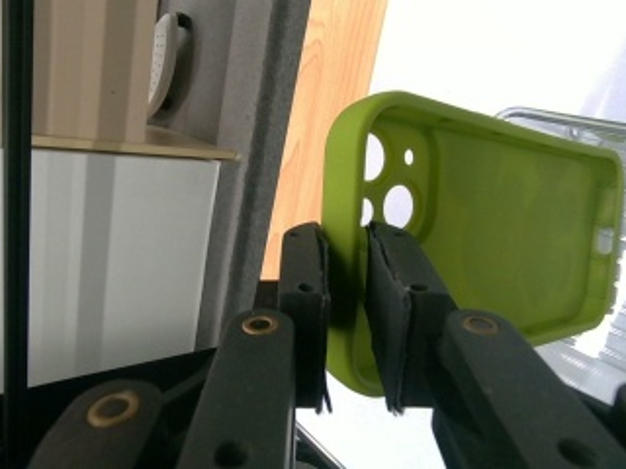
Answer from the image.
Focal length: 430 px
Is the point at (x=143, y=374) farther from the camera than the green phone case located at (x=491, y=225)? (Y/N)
Y
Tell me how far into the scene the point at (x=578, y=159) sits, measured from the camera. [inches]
It's 6.8 inches away.
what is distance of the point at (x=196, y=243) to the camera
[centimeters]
Roughly 143.5 centimeters from the viewpoint.
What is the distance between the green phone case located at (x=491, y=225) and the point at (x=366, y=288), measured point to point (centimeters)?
~8.2 centimeters
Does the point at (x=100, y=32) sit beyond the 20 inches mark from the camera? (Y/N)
Y
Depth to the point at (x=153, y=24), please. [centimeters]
Estimated at 114.0 centimeters.
